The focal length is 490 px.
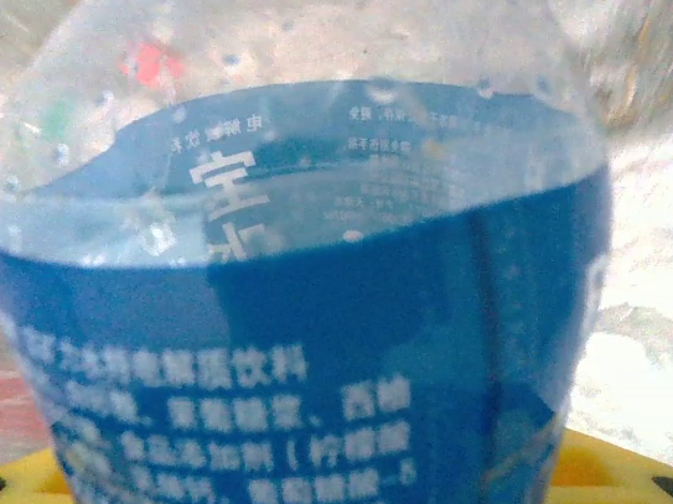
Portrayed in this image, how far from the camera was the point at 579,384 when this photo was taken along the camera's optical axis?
7.65 inches

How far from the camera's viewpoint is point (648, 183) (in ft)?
0.573

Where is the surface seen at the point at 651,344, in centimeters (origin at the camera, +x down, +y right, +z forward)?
(3.5, 11.8, 18.3)

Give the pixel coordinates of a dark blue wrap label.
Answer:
[321, 317]

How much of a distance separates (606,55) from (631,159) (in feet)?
0.125

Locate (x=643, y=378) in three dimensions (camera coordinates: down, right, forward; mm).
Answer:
(48, 116, 186)

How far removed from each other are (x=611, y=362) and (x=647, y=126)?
8.8 cm

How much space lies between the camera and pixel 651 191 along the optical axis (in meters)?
0.175

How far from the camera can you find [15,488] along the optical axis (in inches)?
2.41

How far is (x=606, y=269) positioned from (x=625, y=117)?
5.6 centimetres

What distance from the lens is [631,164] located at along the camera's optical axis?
176mm

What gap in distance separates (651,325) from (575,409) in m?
0.044

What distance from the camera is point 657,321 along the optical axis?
18.1cm

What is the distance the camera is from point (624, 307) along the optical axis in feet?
0.606

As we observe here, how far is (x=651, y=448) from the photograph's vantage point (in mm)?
190
